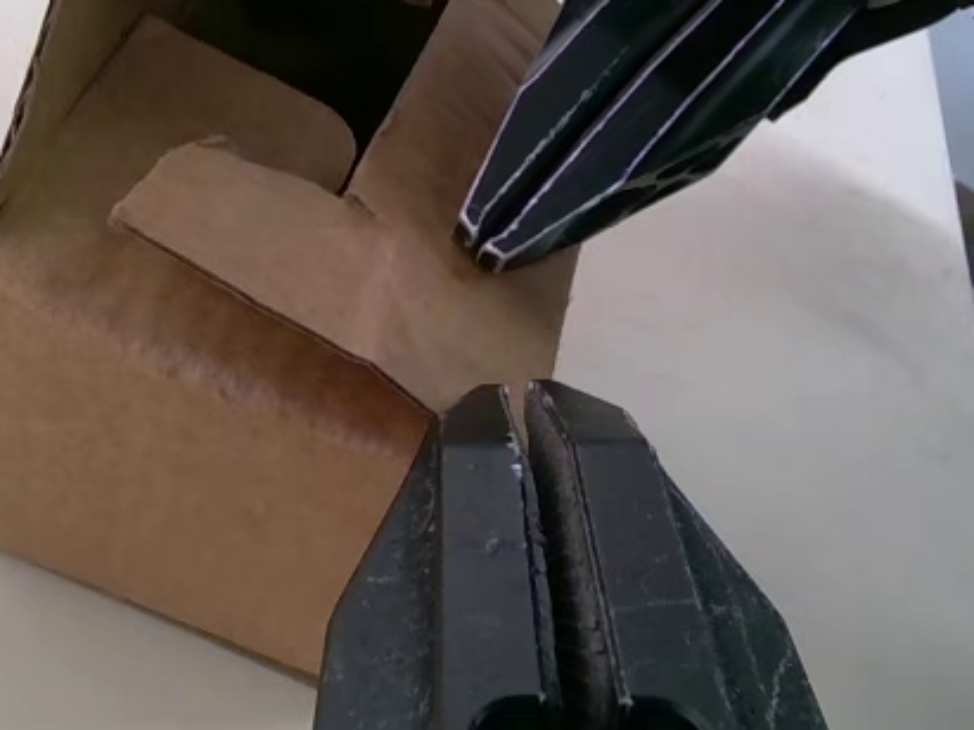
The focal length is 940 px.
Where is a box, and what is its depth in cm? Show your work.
Pixel: (157, 430)
Opposite edges: (13, 120), (562, 316)
Size in the image = √((562 − 13)² + (316 − 120)²) = 583 px
Actual size ≈ 6.8 cm
Depth = focal length × actual size / size in the image = 940 × 6.8 / 583 = 11.0 cm
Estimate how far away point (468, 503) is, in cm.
7.0
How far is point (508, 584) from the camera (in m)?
0.063
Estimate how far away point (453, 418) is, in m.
0.083
